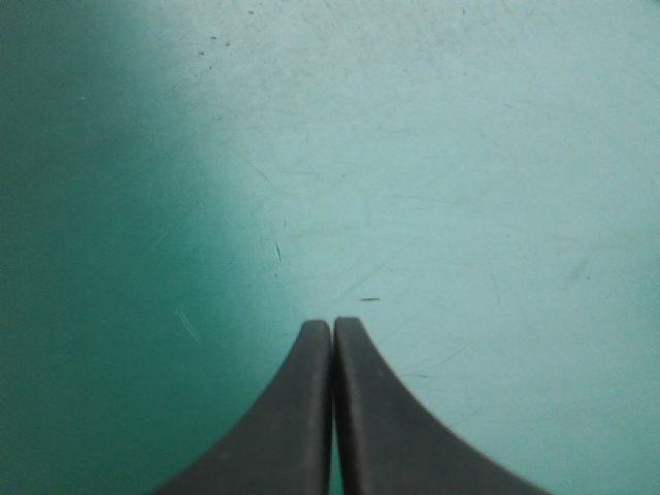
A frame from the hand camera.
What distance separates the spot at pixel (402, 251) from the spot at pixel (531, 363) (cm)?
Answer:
7.5 cm
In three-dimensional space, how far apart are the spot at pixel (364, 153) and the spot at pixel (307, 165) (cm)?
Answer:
3.1 cm
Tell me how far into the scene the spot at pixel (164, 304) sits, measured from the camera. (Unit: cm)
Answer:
24.2 cm
